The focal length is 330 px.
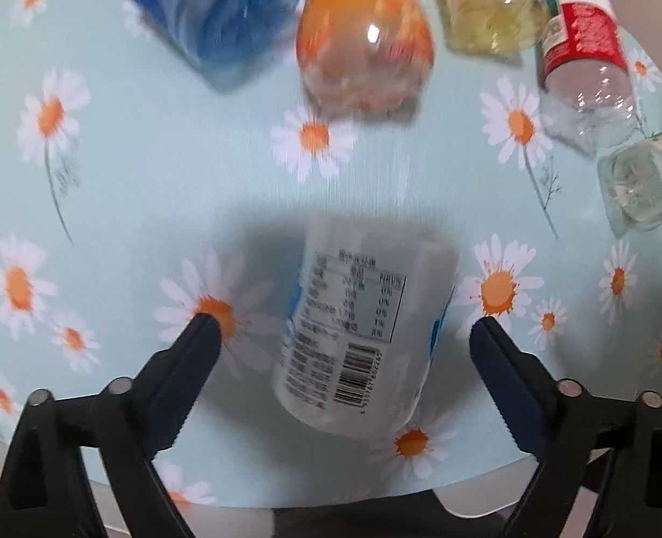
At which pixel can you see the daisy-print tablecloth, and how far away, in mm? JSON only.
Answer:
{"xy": [144, 199], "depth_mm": 155}

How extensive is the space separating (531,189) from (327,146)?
0.445 ft

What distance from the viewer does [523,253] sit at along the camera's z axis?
188 mm

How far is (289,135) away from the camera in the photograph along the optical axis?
0.16 m

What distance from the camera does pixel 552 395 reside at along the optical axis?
6.6cm

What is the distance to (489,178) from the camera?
18.0cm

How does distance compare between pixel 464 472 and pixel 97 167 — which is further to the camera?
pixel 464 472

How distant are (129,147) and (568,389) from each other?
0.21 m

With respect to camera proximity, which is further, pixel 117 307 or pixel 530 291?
pixel 530 291

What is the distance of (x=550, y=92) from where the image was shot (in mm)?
174

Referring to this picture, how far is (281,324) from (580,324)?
0.22m

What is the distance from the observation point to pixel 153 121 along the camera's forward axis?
15.0 cm

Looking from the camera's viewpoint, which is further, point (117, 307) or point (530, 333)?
point (530, 333)

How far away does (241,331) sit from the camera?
0.553 ft

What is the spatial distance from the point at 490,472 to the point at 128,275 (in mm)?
284

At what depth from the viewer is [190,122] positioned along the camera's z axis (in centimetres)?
15.3

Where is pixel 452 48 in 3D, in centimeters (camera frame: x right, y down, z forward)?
(7.7, -13.9, 16.8)

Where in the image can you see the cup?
(366,334)

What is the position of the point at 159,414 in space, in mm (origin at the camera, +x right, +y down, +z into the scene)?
(-43, 38, 70)
